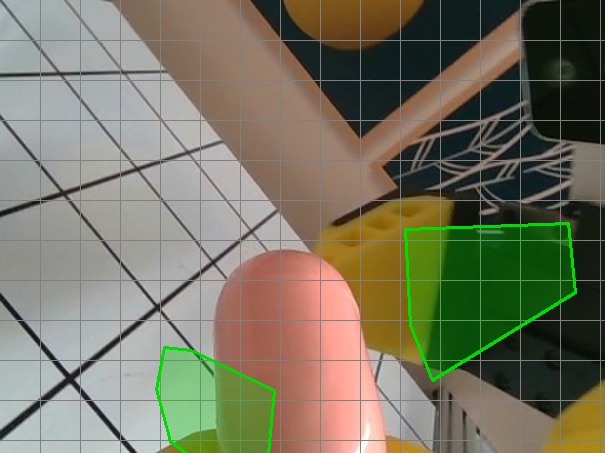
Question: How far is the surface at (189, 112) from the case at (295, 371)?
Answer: I'd say 604 millimetres.

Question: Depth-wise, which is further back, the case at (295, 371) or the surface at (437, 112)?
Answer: The surface at (437, 112) is further away.

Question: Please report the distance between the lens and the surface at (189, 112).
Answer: Roughly 643 millimetres.

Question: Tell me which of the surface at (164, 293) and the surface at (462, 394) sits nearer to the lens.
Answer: The surface at (164, 293).

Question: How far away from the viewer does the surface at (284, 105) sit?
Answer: It's 717 millimetres away.

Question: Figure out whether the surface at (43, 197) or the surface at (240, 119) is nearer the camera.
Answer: Pretty sure it's the surface at (43, 197).

